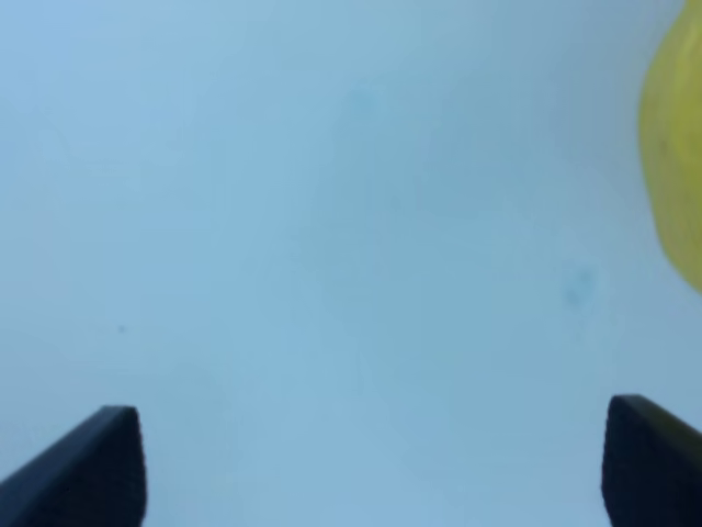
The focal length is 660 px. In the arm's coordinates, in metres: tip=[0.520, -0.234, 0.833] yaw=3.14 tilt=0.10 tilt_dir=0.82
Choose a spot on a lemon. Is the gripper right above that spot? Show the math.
Lemon: pixel (676, 165)
Spot straight below the gripper: (385, 209)
Error right in the picture ≈ 0.088 m
Error up in the picture ≈ 0.017 m
Picture right, in the arm's axes = (cos(yaw), sin(yaw)) = (cos(3.14), sin(3.14)) = (-1.000, 0.002)
Picture up, in the arm's axes = (-sin(yaw), cos(yaw)) = (-0.002, -1.000)
Move = error right × picture right + error up × picture up = 0.088 × (-1.000, 0.002) + 0.017 × (-0.002, -1.000) = (-0.088, -0.017) m
Target = tip + move = (0.520, -0.234) + (-0.088, -0.017) = (0.432, -0.251) m
Distance to move = √((-0.088)² + (-0.017)²) = 0.090 m
Lined up (within 0.02 m)? 0.090 ≥ 0.02, so no
